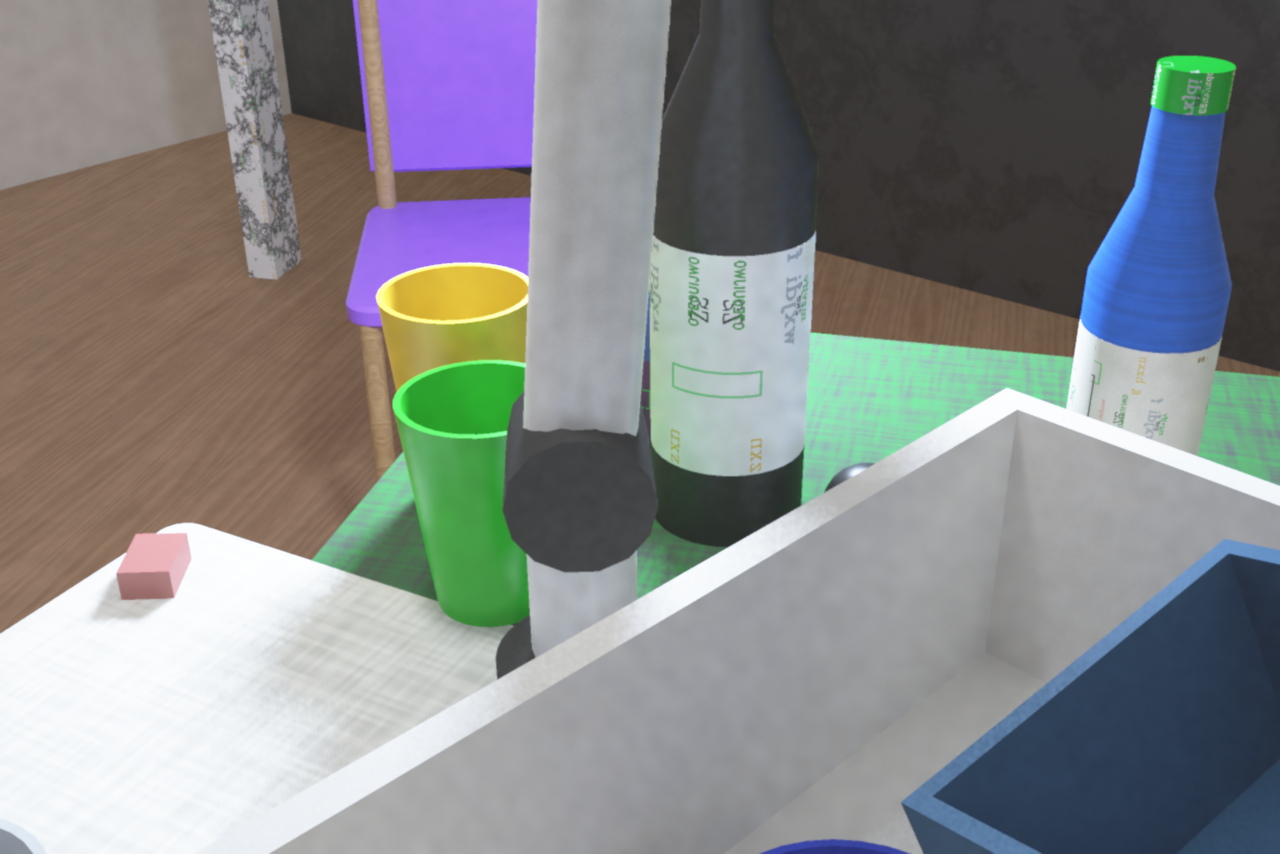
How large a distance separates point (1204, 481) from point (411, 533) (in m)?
0.371

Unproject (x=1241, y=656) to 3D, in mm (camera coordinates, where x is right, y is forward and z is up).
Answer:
(176, 407, -67)

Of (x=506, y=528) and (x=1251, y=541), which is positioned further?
(x=506, y=528)

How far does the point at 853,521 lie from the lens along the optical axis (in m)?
0.479

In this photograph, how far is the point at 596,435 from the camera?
0.475 meters

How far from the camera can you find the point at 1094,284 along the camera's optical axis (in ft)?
1.987

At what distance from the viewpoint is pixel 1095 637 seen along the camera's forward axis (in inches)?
21.61

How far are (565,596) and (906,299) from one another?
8.287 ft

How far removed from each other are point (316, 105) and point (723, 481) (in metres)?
3.830

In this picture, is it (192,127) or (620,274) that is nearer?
(620,274)

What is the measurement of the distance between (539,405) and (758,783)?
6.11 inches

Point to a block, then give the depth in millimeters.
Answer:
[154,566], 636 millimeters

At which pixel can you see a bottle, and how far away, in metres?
(1161,272), 0.583 metres

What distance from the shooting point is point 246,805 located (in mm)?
520

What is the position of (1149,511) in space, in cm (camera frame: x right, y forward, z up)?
(18.8, 51.2, -3.1)

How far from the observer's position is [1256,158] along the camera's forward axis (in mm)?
2501

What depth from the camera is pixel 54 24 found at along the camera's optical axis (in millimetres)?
3644

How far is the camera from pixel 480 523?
1.917 ft

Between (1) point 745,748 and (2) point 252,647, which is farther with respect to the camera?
(2) point 252,647
